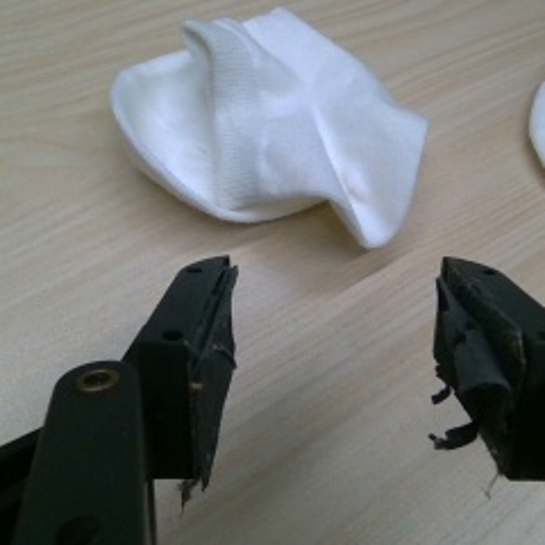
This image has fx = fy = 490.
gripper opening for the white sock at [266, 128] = 9.7 cm
